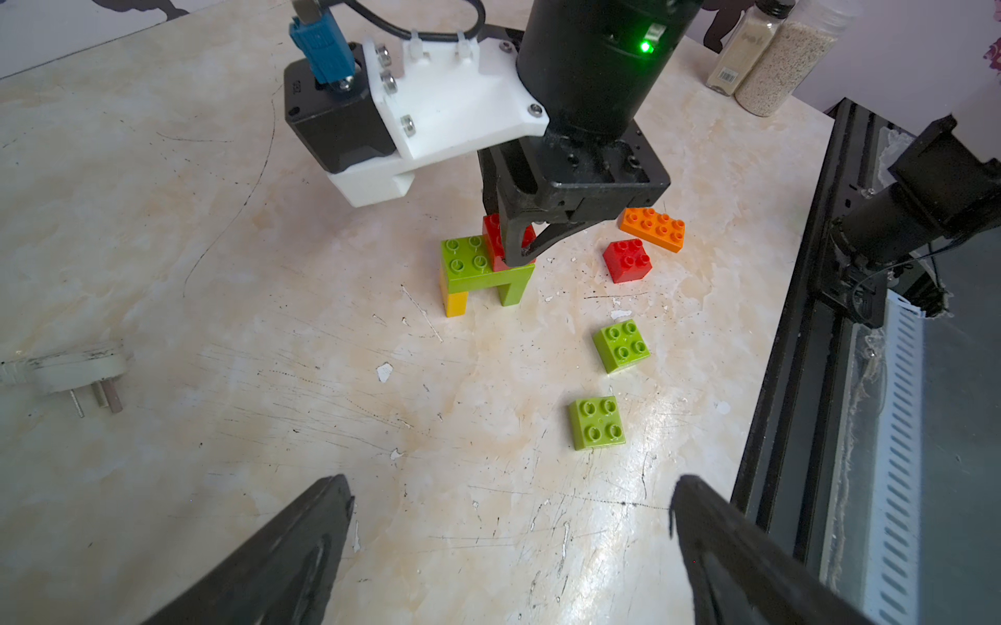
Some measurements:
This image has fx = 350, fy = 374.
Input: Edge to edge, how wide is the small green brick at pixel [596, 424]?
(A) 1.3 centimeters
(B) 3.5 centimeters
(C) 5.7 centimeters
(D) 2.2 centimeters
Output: (B)
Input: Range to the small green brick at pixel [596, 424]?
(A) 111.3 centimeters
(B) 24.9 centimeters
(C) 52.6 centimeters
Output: (B)
